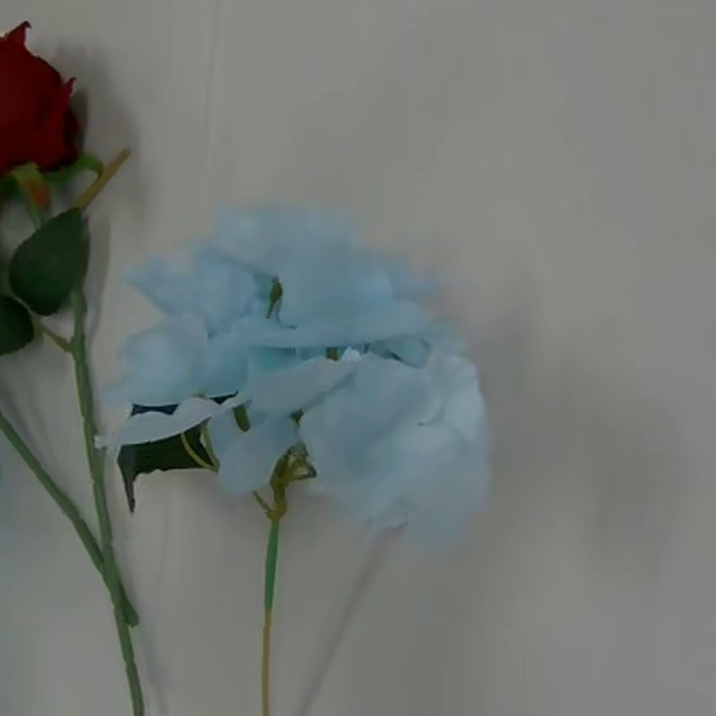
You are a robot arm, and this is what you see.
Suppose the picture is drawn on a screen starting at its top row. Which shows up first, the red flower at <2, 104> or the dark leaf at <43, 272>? The red flower
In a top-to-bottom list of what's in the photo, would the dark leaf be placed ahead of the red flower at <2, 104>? No
